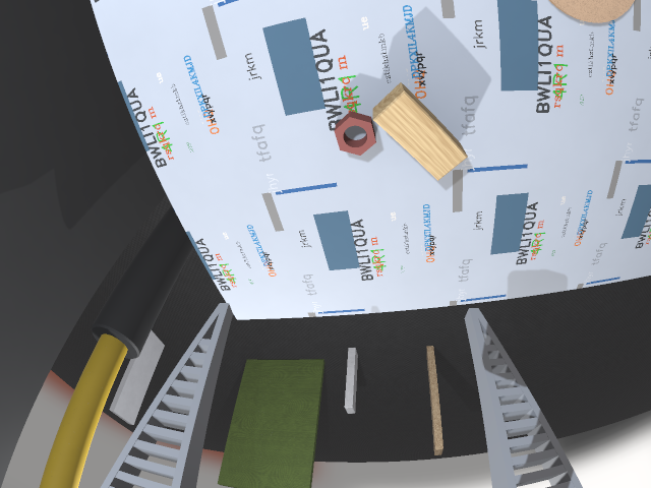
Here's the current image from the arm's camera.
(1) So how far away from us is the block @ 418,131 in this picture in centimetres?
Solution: 20.5
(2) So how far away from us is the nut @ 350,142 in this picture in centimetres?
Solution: 23.5
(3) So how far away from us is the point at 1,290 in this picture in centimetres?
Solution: 33.8
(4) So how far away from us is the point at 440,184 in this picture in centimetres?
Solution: 25.5
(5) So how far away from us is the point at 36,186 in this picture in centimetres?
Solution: 41.2
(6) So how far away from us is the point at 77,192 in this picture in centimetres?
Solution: 50.5
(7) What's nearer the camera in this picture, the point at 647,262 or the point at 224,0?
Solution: point at 224,0
